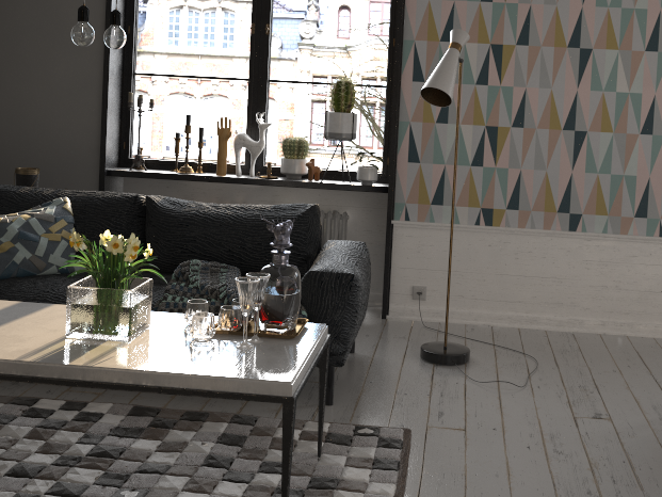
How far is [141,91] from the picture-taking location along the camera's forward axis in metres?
37.5

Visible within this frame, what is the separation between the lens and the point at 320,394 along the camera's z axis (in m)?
3.57

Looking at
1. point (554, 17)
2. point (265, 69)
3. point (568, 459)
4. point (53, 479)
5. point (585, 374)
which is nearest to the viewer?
point (53, 479)

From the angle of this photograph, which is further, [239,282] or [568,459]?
[568,459]

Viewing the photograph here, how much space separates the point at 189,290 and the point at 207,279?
0.31 feet

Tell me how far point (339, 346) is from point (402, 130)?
6.03 ft

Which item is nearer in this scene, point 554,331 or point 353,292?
point 353,292

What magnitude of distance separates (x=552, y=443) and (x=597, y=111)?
2319 millimetres

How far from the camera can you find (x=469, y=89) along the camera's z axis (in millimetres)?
5512

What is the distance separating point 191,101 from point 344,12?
7054 millimetres

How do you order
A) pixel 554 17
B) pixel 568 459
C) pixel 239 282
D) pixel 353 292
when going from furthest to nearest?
pixel 554 17 → pixel 353 292 → pixel 568 459 → pixel 239 282

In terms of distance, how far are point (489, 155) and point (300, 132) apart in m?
31.7

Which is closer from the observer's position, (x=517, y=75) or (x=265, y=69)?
(x=517, y=75)

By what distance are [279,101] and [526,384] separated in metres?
33.0

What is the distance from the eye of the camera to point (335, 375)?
15.2ft

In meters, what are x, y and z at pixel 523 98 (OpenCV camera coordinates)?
(1.14, -0.88, 5.48)

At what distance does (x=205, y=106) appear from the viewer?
37251mm

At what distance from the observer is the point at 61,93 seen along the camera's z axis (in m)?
5.88

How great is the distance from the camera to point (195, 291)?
4329 millimetres

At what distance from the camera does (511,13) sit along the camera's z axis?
5406 millimetres

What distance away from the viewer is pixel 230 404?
13.7 ft

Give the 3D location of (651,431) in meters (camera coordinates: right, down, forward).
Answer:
(1.35, 0.77, 4.03)

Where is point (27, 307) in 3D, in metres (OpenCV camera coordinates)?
(-1.12, 0.21, 3.60)
